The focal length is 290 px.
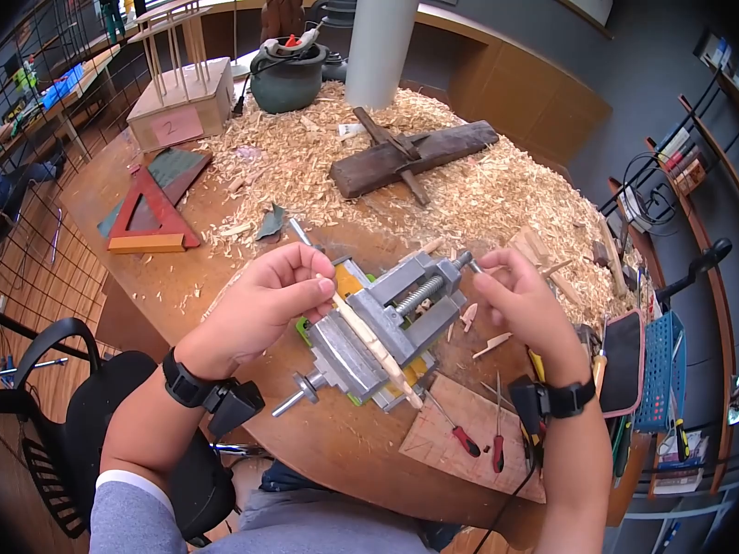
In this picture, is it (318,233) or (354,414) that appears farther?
(318,233)

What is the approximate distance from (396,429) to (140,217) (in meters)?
0.531

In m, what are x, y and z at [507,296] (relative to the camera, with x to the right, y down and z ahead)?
(0.135, 0.019, 0.256)

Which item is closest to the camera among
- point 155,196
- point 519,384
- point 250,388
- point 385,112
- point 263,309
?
point 263,309

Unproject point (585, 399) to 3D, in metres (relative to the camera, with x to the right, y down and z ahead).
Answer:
(0.220, 0.123, 0.206)

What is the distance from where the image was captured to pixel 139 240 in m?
0.347

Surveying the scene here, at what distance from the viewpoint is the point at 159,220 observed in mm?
369

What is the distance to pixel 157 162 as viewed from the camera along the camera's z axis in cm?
41.5

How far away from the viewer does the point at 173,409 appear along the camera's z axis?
0.685 feet

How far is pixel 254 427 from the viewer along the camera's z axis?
295mm

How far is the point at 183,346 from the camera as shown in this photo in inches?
7.93

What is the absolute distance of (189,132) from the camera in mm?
432

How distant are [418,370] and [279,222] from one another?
27.6cm

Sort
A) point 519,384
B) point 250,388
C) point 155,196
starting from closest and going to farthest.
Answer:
1. point 250,388
2. point 519,384
3. point 155,196

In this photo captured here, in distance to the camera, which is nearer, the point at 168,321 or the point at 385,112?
the point at 168,321

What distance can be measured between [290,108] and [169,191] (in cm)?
27.9

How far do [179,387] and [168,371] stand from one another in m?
0.020

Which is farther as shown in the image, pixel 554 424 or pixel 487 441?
pixel 487 441

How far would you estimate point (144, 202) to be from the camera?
37.6 centimetres

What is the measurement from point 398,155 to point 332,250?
200 mm

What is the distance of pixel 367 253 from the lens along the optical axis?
41.6 centimetres

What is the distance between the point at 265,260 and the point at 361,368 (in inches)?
4.80

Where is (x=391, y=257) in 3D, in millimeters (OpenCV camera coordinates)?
(33, -30, 423)
